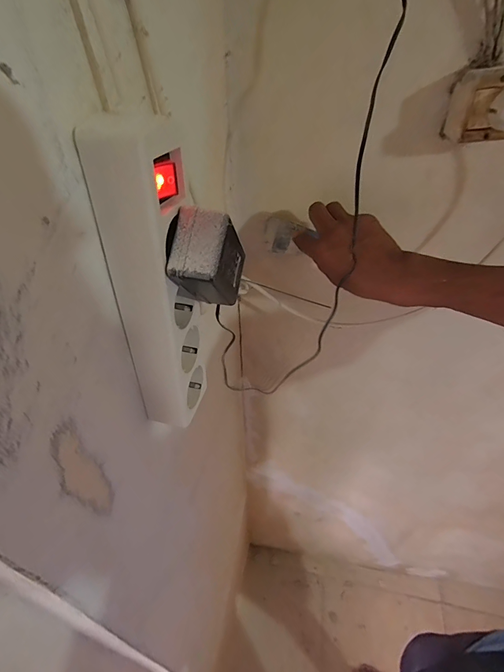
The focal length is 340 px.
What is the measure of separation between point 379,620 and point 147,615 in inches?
44.54

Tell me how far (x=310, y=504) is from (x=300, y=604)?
49.6 cm

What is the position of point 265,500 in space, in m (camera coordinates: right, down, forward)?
(0.042, 0.496, 1.036)

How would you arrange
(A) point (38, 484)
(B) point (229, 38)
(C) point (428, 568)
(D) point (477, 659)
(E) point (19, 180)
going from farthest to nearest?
(C) point (428, 568) > (D) point (477, 659) > (B) point (229, 38) > (A) point (38, 484) > (E) point (19, 180)

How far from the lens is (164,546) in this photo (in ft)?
1.314

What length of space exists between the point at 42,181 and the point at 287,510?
1.080 m

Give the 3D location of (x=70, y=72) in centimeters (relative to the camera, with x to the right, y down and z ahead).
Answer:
(-8.8, -12.7, 16.6)

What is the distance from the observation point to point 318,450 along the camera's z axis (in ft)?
2.649

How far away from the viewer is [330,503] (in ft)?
3.127

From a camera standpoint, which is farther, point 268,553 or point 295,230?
point 268,553

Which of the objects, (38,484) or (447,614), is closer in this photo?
(38,484)

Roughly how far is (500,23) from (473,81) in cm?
4.6

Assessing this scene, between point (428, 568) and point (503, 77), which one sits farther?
point (428, 568)

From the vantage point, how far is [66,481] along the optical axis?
0.207 metres

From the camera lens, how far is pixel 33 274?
0.525 feet

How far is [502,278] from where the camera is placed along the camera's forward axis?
0.328m

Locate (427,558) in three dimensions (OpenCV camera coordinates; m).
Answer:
(0.554, 0.701, 1.084)

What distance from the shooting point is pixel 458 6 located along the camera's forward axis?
1.022ft

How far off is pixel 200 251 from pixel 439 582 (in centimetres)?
148.6

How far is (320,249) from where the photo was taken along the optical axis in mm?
365

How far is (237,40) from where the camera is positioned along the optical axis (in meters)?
0.355

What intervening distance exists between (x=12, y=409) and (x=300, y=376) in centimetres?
54.0

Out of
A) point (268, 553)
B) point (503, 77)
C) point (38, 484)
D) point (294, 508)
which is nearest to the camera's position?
point (38, 484)
